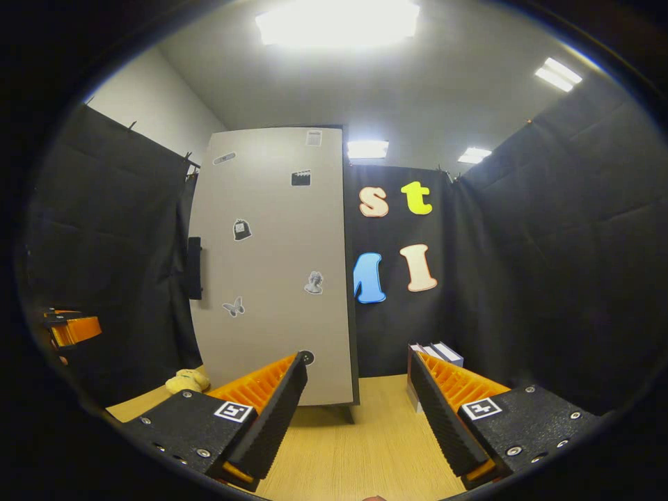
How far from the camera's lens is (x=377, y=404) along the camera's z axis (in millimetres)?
597

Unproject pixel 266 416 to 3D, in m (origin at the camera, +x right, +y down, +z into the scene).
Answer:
(-0.034, 0.085, 0.072)

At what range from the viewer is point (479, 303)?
0.922 metres

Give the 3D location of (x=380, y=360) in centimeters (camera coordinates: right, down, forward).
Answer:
(22.9, 64.9, 102.2)

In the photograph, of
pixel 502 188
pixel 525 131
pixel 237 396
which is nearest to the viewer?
pixel 237 396

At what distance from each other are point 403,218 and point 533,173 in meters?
0.819

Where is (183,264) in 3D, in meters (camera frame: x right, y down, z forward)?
(-0.968, 0.090, 1.195)

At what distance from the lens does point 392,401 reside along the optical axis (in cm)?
60.4

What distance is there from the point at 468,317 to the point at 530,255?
1.586ft

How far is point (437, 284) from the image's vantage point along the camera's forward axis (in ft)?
3.712

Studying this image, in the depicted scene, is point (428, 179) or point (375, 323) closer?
point (375, 323)

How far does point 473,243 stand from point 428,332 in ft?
2.022

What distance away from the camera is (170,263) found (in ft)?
3.860

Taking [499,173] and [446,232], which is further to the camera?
[446,232]

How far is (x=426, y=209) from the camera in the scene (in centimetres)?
132.0

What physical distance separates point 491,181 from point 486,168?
0.355 feet

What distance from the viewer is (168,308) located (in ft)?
3.632

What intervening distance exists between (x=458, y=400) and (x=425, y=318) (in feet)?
3.702

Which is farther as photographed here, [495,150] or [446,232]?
[446,232]

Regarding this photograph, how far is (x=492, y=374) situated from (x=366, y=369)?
0.654 metres

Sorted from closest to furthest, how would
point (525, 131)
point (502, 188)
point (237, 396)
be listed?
point (237, 396) < point (525, 131) < point (502, 188)

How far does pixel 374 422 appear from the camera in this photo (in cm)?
49.1

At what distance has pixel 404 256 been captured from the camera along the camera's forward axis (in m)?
1.210
